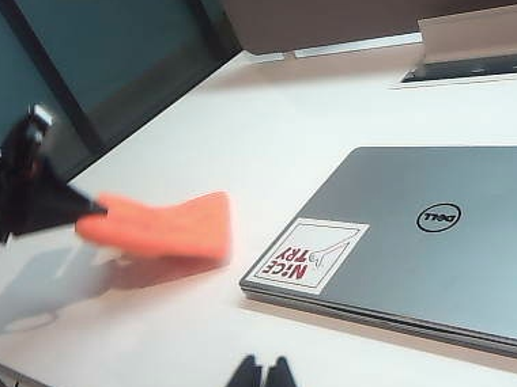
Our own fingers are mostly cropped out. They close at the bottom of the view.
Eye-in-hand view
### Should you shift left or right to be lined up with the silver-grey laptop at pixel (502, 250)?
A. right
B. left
A.

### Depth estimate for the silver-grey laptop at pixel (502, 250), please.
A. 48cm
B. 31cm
A.

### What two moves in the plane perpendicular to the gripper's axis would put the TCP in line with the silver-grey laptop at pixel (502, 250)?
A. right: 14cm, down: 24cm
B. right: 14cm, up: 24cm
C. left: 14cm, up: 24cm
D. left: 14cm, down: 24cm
A.

